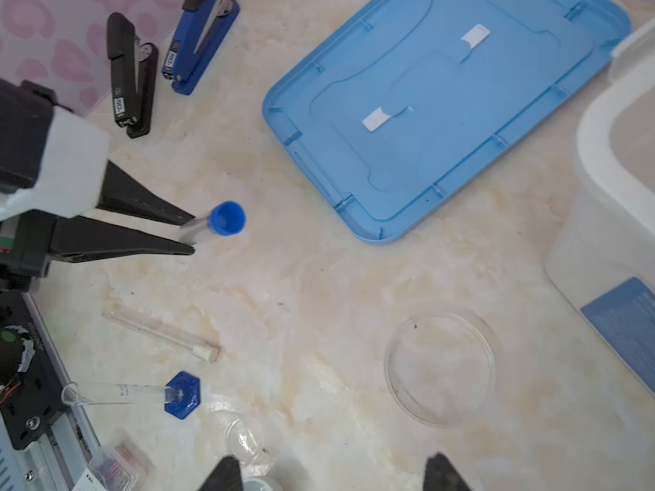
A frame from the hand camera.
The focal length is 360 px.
From the camera's view, the space between the test tube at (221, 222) and the blue lid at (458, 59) lies on which side of the blue lid, right or left?
left
Sorting items by how far they are from the camera, closest first, does the test tube come after the blue lid?
no
Counting items across the picture from one side, which side, left or right, should you count from for the blue lid to be counted before the test tube?
right
To get the blue lid sharp after focusing on the test tube, would the focus have to move farther out?
yes
Reading the photo row by row from the top, which of the blue lid or the test tube would you reach first?
the blue lid
